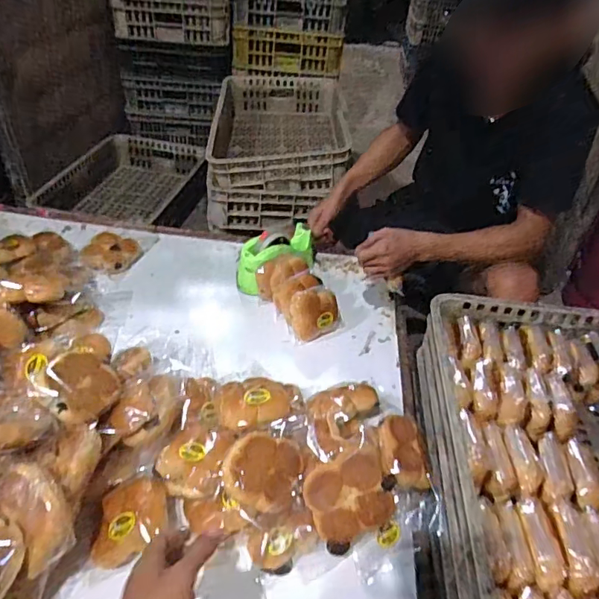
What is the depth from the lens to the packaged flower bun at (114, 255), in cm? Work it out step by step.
Opposite edges: (79, 253), (142, 253)
Actual size across the line of sight ~ 14.8 cm
Apparent size = 142 - 79 = 63 px
Focal length ~ 490 px
Distance from the camera = focal length * actual size / apparent size = 490 * 14.8 / 63 = 115.1 cm
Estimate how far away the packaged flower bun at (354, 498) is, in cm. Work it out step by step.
Opposite edges: (317, 462), (353, 544)
Actual size across the line of sight ~ 12.6 cm
Apparent size = sqrt((353 - 317)**2 + (544 - 462)**2) = 90 px
Distance from the camera = focal length * actual size / apparent size = 490 * 12.6 / 90 = 68.6 cm
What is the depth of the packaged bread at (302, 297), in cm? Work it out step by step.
Opposite edges: (267, 262), (328, 332)
Actual size across the line of sight ~ 20.3 cm
Apparent size = sqrt((328 - 267)**2 + (332 - 262)**2) = 93 px
Distance from the camera = focal length * actual size / apparent size = 490 * 20.3 / 93 = 107.0 cm
